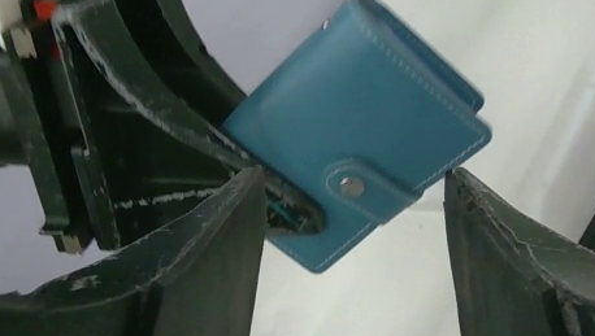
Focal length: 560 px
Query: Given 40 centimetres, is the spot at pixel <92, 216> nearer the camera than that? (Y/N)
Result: Y
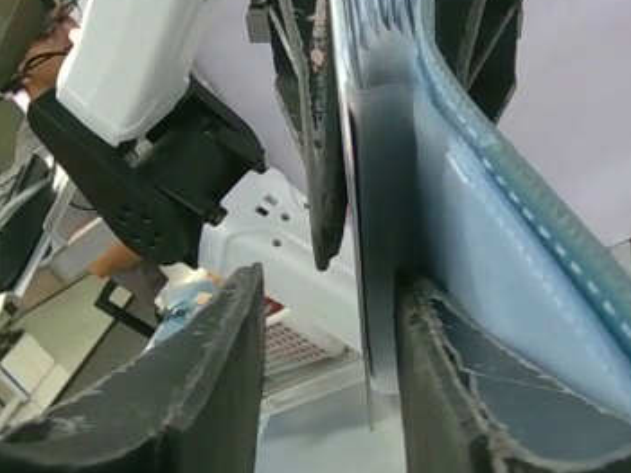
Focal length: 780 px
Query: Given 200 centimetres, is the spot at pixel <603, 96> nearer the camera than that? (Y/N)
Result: Y
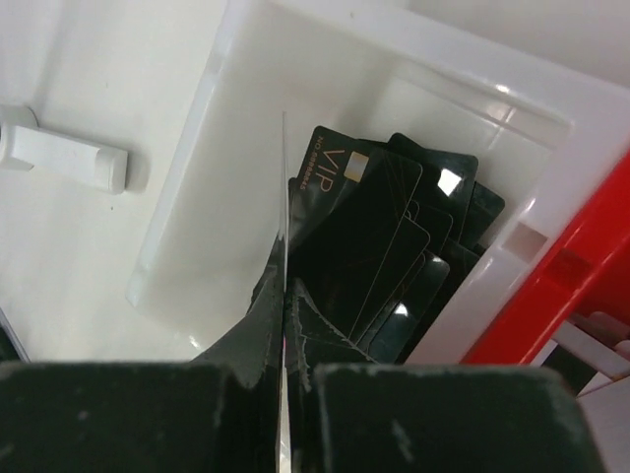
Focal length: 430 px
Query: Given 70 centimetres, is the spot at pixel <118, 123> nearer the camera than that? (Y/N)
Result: Y
